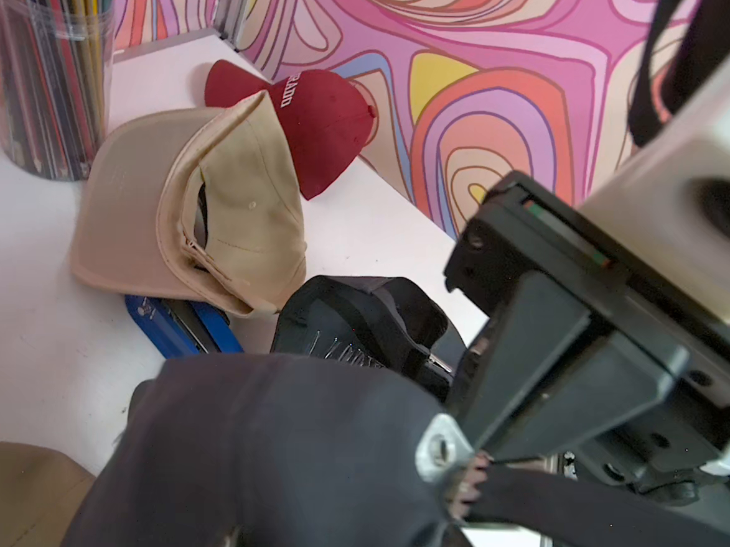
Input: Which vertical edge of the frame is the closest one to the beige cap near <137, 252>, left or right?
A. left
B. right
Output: A
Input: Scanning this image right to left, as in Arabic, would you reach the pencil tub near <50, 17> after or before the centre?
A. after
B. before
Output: A
